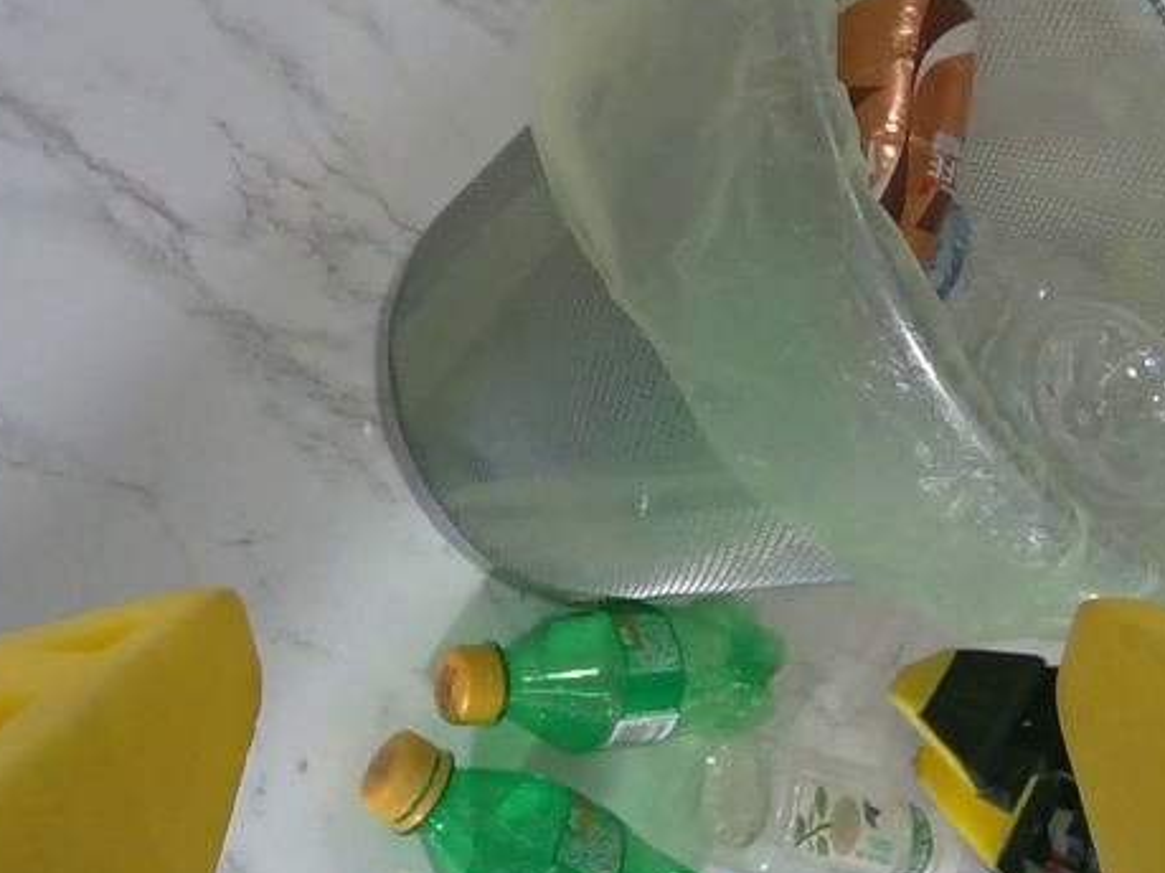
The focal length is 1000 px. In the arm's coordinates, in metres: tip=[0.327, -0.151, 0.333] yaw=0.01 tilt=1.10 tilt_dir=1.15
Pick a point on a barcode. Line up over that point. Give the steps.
Barcode: pixel (638, 732)
Spot straight below the gripper: (45, 729)
Offset right in the picture ≈ 0.206 m
Offset up in the picture ≈ 0.007 m
Picture right, in the arm's axes = (cos(yaw), sin(yaw)) = (cos(0.01), sin(0.01)) = (1.000, 0.010)
Picture up, in the arm's axes = (-sin(yaw), cos(yaw)) = (-0.010, 1.000)
Move = offset right · picture right + offset up · picture up = 0.206 · (1.000, 0.010) + 0.007 · (-0.010, 1.000) = (0.206, 0.009) m
Target = tip + move = (0.327, -0.151) + (0.206, 0.009) = (0.533, -0.142) m
Distance to move = √(0.206² + 0.009²) = 0.206 m
Already lined up (within 0.02 m)? 0.206 ≥ 0.02, so no
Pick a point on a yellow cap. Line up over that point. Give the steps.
Yellow cap: pixel (407, 777)
Spot straight below the gripper: (45, 729)
Offset right in the picture ≈ 0.110 m
Offset up in the picture ≈ -0.012 m
Picture right, in the arm's axes = (cos(yaw), sin(yaw)) = (cos(0.01), sin(0.01)) = (1.000, 0.010)
Picture up, in the arm's axes = (-sin(yaw), cos(yaw)) = (-0.010, 1.000)
Move = offset right · picture right + offset up · picture up = 0.110 · (1.000, 0.010) + (-0.012) · (-0.010, 1.000) = (0.110, -0.011) m
Target = tip + move = (0.327, -0.151) + (0.110, -0.011) = (0.437, -0.162) m
Distance to move = √(0.110² + (-0.011)²) = 0.111 m
Already lined up (within 0.02 m)? 0.111 ≥ 0.02, so no
